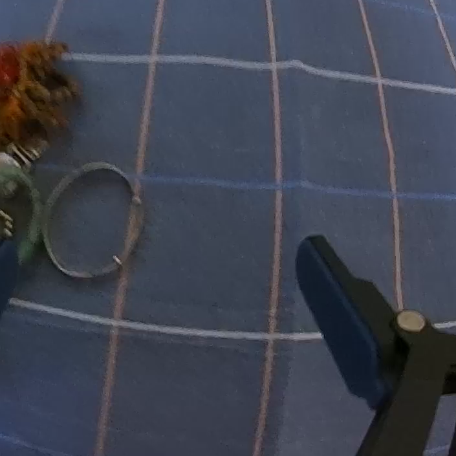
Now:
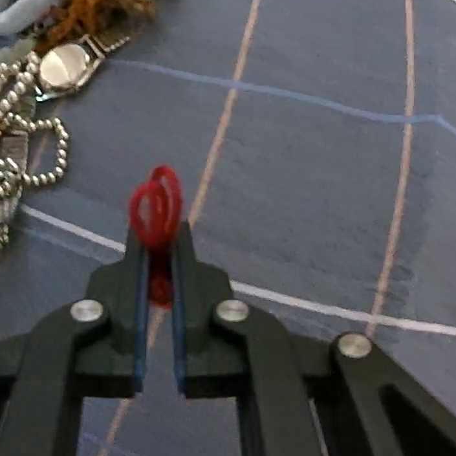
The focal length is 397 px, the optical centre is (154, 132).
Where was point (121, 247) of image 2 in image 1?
[71, 313]
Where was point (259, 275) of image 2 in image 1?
[178, 318]
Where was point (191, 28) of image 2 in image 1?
[97, 132]
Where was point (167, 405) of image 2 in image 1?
[134, 424]
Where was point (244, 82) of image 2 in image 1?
[145, 174]
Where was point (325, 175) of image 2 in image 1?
[216, 238]
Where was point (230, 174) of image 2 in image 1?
[144, 249]
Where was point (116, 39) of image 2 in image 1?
[37, 145]
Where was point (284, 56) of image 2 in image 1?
[174, 148]
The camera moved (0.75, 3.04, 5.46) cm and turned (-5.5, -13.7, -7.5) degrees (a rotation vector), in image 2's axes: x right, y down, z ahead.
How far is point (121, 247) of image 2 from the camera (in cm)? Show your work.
Match in image 1: (71, 313)
Lens distortion: too large to triangulate
Depth ≈ 17.4 cm
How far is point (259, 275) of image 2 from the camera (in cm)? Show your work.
Match in image 1: (178, 318)
Lens distortion: too large to triangulate
Depth ≈ 15.5 cm
